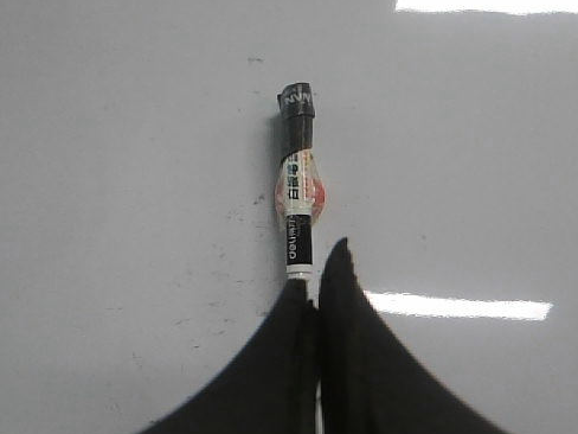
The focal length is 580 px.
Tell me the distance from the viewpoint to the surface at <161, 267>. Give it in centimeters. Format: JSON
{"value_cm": 35.0}
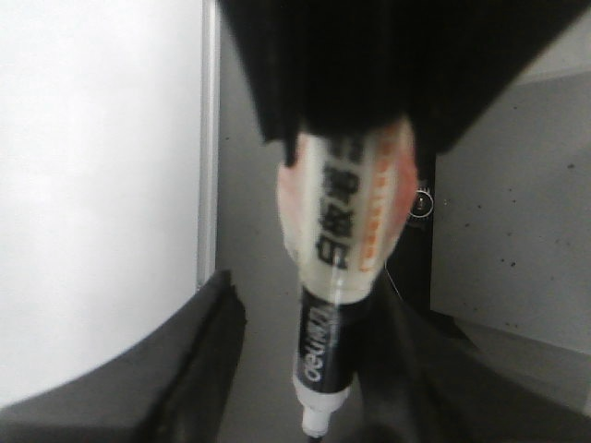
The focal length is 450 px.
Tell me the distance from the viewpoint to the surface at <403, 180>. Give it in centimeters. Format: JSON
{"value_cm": 8.5}
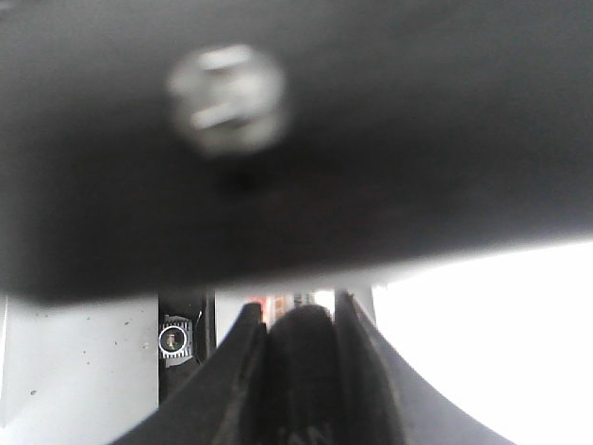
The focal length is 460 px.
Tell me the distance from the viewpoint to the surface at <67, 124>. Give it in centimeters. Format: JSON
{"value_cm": 17.9}
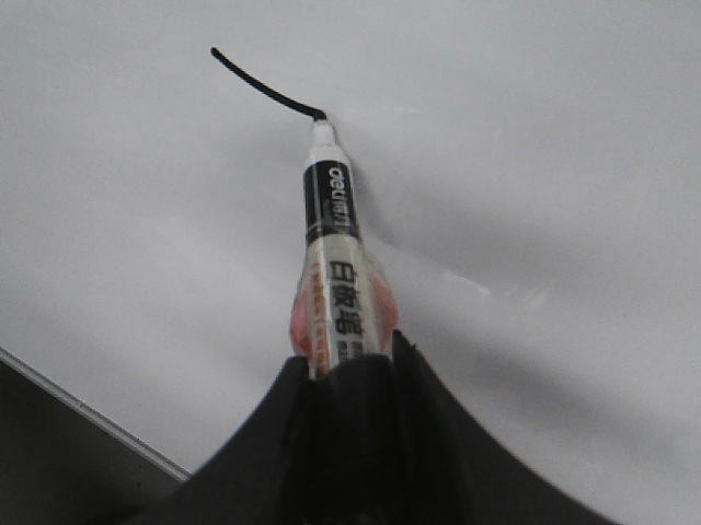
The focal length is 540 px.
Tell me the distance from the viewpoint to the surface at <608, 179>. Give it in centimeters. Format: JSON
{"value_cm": 15.5}
